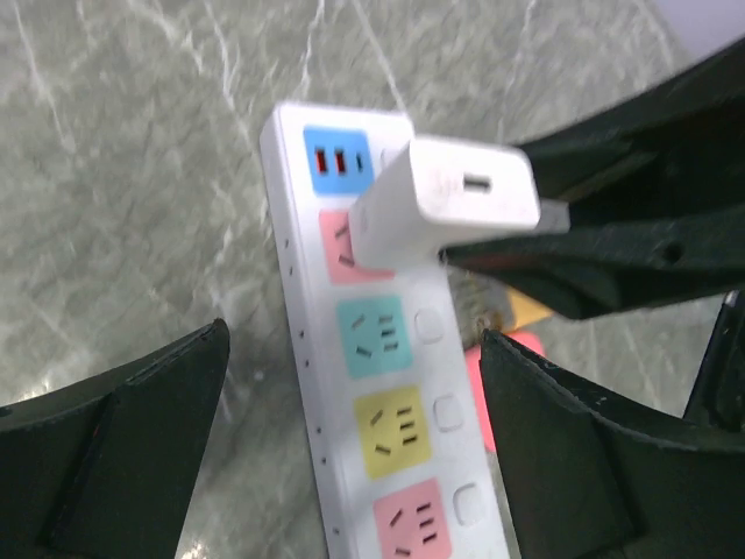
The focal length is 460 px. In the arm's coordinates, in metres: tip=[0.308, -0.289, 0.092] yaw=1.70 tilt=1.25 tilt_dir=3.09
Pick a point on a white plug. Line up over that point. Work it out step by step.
White plug: at (448, 192)
Spot straight below the gripper: (295, 360)
Offset right in the image ≈ 0.023 m
Offset up in the image ≈ 0.048 m
Image right, in the arm's axes = (cos(yaw), sin(yaw)) = (cos(1.70), sin(1.70)) = (-0.129, 0.992)
Image up, in the arm's axes = (-sin(yaw), cos(yaw)) = (-0.992, -0.129)
Move = offset right × image right + offset up × image up = 0.023 × (-0.129, 0.992) + 0.048 × (-0.992, -0.129) = (-0.051, 0.017) m
New position = tip + move = (0.308, -0.289) + (-0.051, 0.017) = (0.257, -0.272) m
Length of the move = √((-0.051)² + 0.017²) = 0.054 m
Lined up already (within 0.02 m)? 0.054 ≥ 0.02, so no
